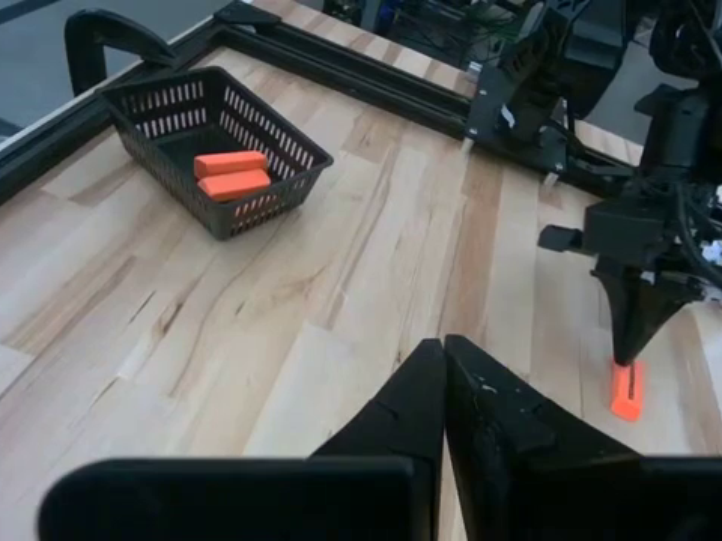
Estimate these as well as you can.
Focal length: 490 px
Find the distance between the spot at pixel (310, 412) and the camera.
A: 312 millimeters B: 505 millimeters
A
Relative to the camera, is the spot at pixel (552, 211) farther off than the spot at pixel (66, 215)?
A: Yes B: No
A
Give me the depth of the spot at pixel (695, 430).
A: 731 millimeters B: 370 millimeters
B
